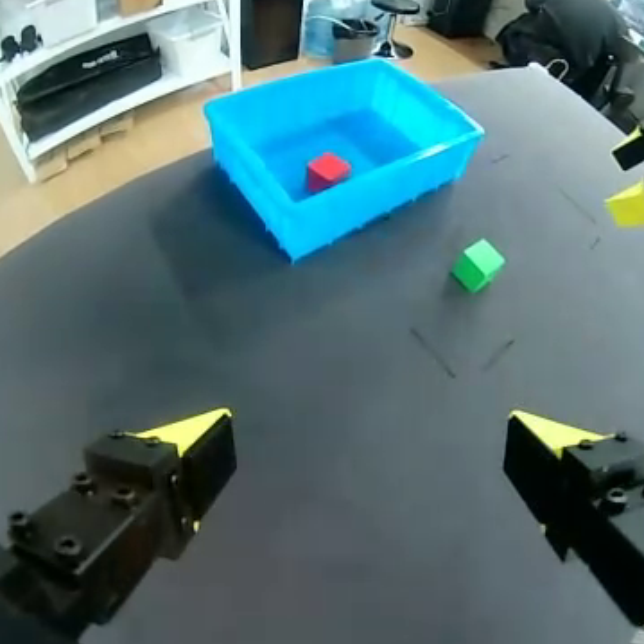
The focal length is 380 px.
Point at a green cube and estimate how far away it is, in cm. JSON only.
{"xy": [478, 266], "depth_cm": 30.6}
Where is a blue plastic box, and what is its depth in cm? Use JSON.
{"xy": [406, 140], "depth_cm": 42.2}
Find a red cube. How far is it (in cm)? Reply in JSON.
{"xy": [329, 167], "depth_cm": 33.1}
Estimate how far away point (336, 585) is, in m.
0.181
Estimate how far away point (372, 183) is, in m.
0.291
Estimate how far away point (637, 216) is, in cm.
18.1
